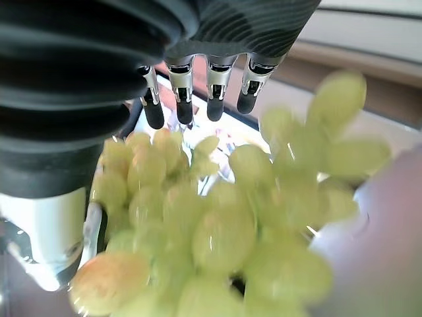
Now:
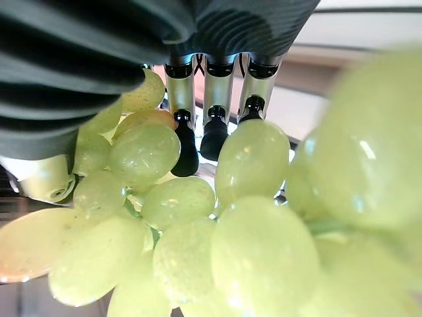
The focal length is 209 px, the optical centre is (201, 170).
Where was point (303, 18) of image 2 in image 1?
on the gripper
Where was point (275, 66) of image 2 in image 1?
on the gripper
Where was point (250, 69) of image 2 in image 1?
on the gripper
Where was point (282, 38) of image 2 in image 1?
on the gripper
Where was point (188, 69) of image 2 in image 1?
on the gripper
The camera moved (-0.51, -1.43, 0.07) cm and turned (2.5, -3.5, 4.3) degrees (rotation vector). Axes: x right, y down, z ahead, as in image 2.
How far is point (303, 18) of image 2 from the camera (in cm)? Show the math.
Same point in image 1: it moves with the camera, so can't triangulate
Depth: about 7.6 cm
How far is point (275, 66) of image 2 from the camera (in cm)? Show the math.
Same point in image 1: it moves with the camera, so can't triangulate
Depth: about 11.7 cm
